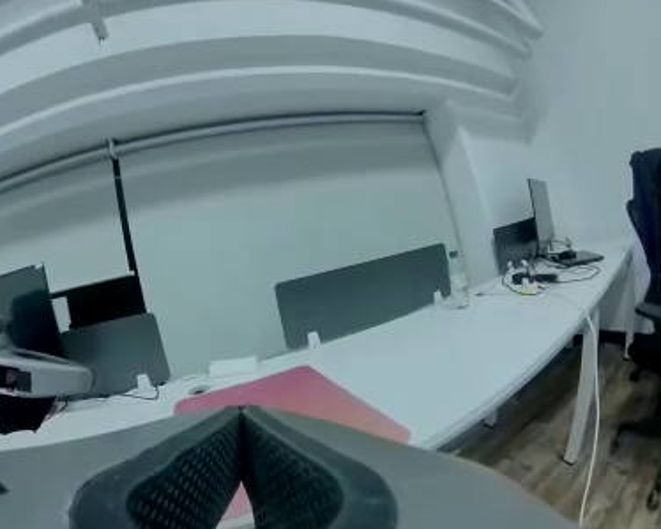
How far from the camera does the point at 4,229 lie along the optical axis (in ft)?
2.021

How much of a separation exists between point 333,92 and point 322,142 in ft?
0.812

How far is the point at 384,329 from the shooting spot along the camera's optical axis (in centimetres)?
99.0

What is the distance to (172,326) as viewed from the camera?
37.65 inches

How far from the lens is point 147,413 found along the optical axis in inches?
20.77

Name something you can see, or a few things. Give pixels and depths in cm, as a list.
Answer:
- mat (294, 398): 57.9 cm

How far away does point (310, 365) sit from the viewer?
0.772 metres

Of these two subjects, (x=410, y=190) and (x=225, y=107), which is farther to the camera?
(x=410, y=190)

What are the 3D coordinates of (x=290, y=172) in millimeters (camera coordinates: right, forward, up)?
(-174, 1239, 440)

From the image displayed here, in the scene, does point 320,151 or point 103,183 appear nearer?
point 103,183

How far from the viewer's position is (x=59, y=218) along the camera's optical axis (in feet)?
2.483

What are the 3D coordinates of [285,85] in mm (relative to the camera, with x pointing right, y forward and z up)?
(-151, 1041, 778)

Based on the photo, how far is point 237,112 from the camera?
1073mm

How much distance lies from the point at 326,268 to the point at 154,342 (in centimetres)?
81.5

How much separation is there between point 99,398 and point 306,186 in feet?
4.052

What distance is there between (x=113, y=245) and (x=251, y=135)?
0.821 meters

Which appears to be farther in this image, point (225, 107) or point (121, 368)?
point (225, 107)

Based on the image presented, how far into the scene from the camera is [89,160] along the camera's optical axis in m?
0.817
